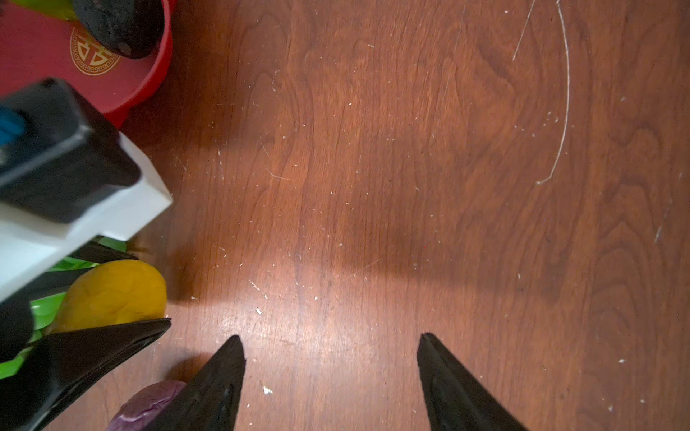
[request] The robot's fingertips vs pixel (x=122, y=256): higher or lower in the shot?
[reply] lower
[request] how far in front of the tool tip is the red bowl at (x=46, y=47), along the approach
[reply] about 209 mm
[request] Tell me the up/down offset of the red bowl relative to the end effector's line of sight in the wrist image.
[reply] up 114 mm
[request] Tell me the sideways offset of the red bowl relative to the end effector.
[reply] left 264 mm
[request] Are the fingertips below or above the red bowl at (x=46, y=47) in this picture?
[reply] below
